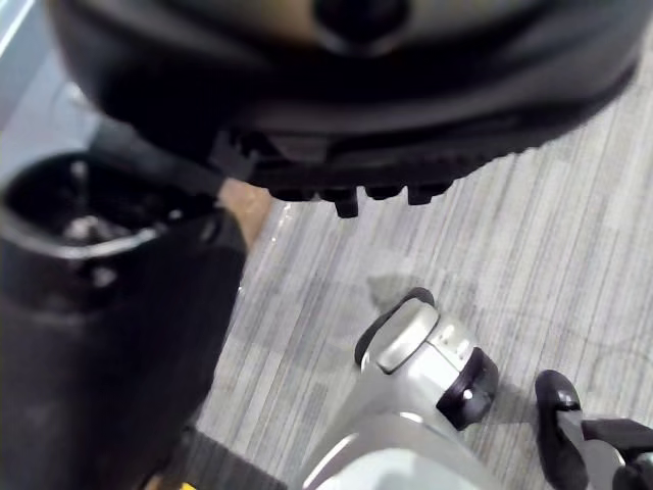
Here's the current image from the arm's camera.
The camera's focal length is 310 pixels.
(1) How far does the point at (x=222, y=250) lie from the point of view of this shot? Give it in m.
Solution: 0.074
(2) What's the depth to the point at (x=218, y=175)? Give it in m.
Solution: 0.064
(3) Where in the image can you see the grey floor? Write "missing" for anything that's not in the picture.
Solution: (x=571, y=235)
